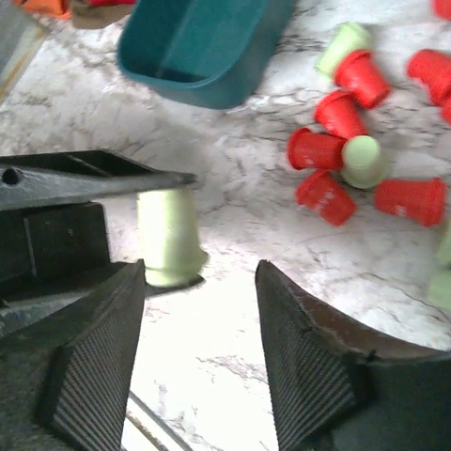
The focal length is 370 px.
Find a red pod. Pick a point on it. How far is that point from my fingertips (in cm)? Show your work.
Where the fingertips would meet: pixel (191, 272), depth ≈ 14.9 cm
Red pod: pixel (359, 75), depth ≈ 30.1 cm
Ahead = object depth − fingertip depth = 30.1 − 14.9 = 15.2 cm
Right of the fingertips ≈ 13.2 cm
Down from the fingertips ≈ -14.3 cm
Straight-line distance = √(ahead² + right² + down²) = √(15.2² + 13.2² + (-14.3)²) = 24.7 cm
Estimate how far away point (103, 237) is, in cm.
22.7
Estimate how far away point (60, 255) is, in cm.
20.6
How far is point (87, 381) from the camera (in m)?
0.078
